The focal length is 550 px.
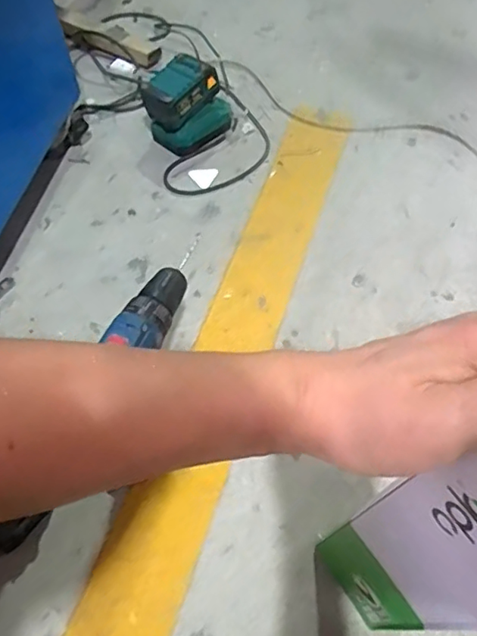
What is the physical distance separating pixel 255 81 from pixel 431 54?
36.5 centimetres

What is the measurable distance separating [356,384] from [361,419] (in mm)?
14

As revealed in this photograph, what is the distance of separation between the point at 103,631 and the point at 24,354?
43.1 cm

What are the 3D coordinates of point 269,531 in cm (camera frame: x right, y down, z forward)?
(3.4, 23.3, 60.2)

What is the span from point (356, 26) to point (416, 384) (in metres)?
1.181

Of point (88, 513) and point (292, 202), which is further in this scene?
point (292, 202)

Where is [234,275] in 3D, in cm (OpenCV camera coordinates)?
(-0.6, -6.2, 80.6)

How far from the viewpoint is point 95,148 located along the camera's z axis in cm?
97.4

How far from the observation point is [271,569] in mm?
581

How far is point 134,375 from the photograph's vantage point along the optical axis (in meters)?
0.239

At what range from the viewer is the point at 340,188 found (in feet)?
2.916

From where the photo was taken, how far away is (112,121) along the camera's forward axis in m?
1.011

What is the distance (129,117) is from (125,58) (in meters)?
0.178

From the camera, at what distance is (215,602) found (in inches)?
22.19

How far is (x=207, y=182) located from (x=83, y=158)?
224 mm

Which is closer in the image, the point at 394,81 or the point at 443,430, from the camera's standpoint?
the point at 443,430

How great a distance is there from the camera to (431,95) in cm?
102.6

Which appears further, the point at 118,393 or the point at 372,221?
the point at 372,221

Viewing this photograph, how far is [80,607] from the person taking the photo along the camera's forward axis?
1.847 ft

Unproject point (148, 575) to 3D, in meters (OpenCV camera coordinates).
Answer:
(-0.093, 0.268, 0.576)

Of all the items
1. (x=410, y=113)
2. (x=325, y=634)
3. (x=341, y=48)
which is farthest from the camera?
(x=341, y=48)

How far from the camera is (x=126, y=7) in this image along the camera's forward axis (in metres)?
1.275

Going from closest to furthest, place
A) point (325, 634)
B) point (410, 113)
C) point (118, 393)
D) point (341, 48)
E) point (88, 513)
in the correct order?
1. point (118, 393)
2. point (325, 634)
3. point (88, 513)
4. point (410, 113)
5. point (341, 48)
